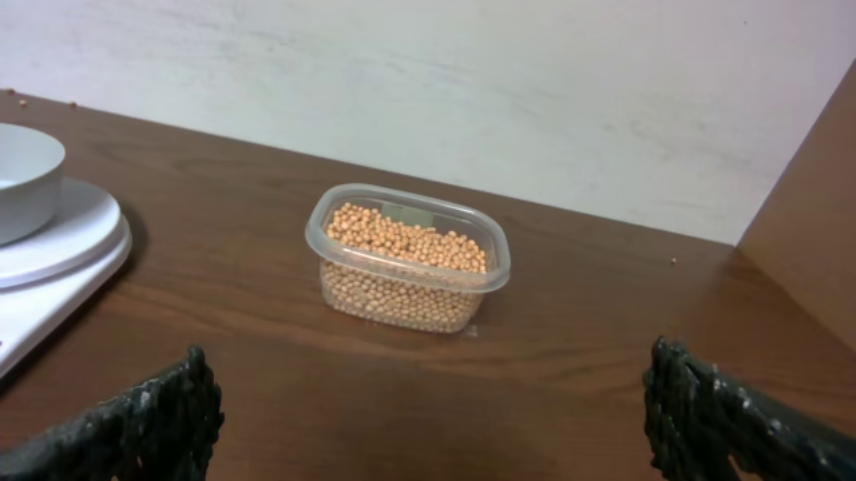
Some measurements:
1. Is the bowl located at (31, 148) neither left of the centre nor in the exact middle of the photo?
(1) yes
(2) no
2
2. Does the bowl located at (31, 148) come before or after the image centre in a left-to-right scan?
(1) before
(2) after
1
